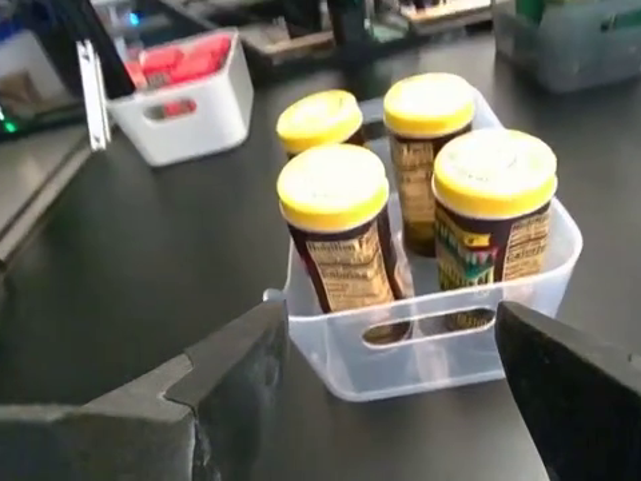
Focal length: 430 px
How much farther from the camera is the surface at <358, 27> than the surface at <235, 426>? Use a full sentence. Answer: Behind the surface at <235, 426>, at a greater camera distance, sits the surface at <358, 27>, by 22.5 in.
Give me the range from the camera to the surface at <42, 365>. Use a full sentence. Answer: Along the camera's viewing axis, the surface at <42, 365> is 13.6 in out.
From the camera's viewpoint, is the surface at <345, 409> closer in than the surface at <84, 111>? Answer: Yes.
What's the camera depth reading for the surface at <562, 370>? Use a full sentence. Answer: The photo places the surface at <562, 370> at a depth of 2.9 in.
